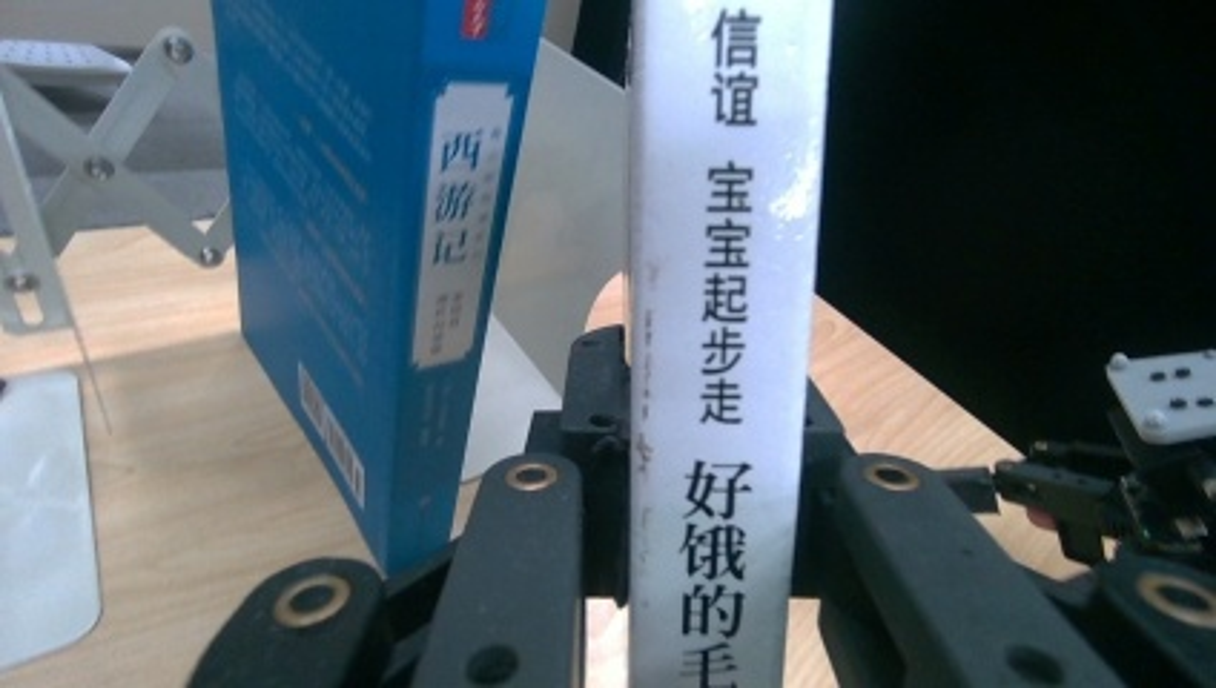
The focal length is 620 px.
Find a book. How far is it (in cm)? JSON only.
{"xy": [727, 81], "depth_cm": 6.0}
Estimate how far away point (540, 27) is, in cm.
13.5
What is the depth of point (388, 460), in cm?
20.9
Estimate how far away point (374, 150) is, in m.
0.154
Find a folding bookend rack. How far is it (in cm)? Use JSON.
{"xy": [98, 179], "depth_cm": 25.3}
